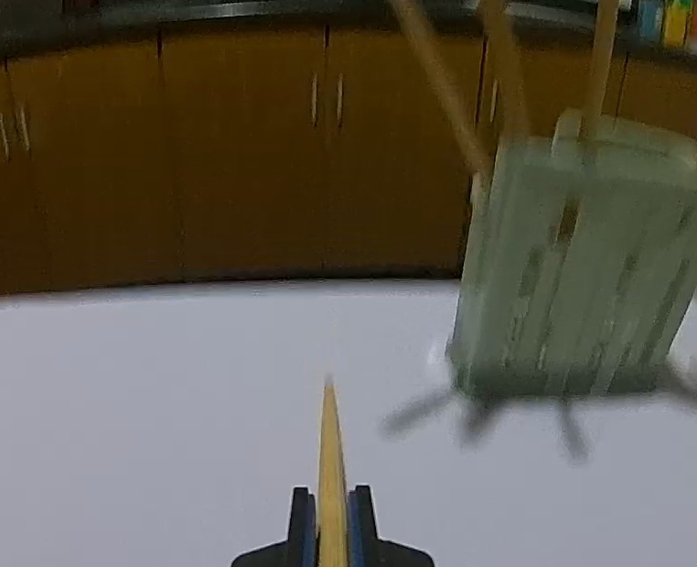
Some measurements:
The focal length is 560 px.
How far is pixel x=179, y=5 beyond pixel x=487, y=191 as seen from the camera (centimeters)? Answer in JSON.
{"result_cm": 102}
Which one is less deep in the scene, pixel x=541, y=329 or pixel x=365, y=117? Answer in JSON.
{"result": "pixel x=541, y=329"}
Judge whether pixel x=633, y=109 lies more than 90 centimeters away from the camera. Answer in JSON.
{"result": true}
Which is the far one, pixel x=187, y=259 or pixel x=371, y=300? Answer in JSON.
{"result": "pixel x=187, y=259"}
How far from pixel x=187, y=259 is pixel x=179, y=5 (centimeters)? Answer in JSON.
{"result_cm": 69}
